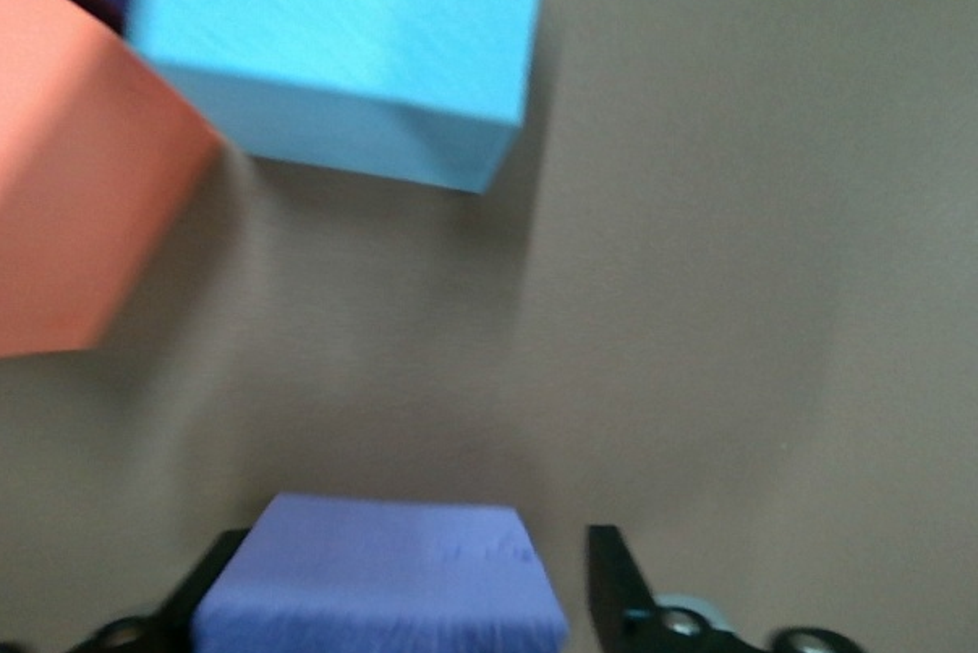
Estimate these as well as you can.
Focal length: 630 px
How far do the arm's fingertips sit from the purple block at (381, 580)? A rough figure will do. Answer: 6 cm
